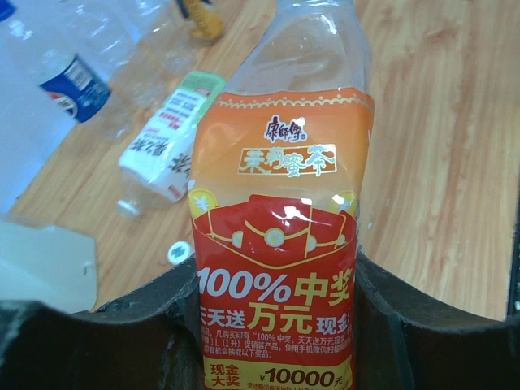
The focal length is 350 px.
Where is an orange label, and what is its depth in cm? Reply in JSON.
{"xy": [281, 148], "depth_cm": 8.3}
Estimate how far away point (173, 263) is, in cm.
41.9
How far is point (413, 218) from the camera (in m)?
0.38
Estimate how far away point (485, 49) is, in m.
0.47
